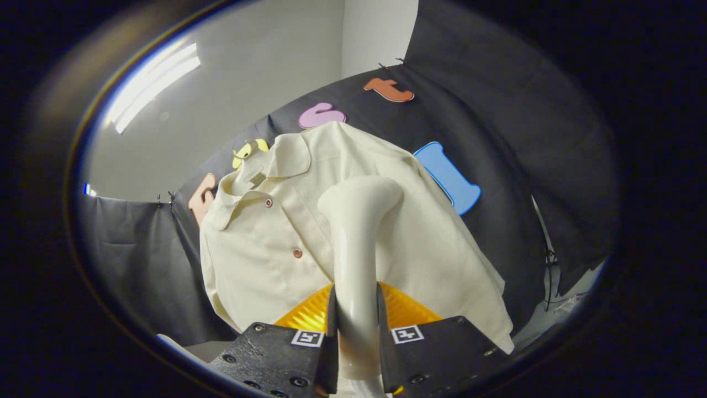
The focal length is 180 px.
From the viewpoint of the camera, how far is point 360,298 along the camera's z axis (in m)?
0.109

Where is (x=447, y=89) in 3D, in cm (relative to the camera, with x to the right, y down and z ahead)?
(45.9, -68.3, 65.0)

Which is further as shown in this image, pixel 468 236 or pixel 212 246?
pixel 212 246

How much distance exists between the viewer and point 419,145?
0.622 metres

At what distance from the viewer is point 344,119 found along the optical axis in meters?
0.679

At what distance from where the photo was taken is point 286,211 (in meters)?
0.238

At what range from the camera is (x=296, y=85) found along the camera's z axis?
156.4cm

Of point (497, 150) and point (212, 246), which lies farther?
point (497, 150)

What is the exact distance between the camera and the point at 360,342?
90mm

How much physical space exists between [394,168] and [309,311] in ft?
0.704

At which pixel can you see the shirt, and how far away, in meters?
[265,249], 0.225 meters

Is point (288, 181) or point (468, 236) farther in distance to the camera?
point (288, 181)

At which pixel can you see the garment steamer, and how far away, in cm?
(353, 260), 12.6 cm

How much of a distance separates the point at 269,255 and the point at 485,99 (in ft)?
3.422

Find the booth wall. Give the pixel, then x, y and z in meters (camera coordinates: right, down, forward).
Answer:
(496, 138), at (0.573, -0.321, 0.530)

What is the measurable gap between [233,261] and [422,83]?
3.639 feet

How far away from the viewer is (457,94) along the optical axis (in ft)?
2.062

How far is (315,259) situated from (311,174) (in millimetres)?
140

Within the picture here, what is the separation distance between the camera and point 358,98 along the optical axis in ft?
2.362

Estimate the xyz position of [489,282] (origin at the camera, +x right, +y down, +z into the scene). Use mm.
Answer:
(162, 107, 160)
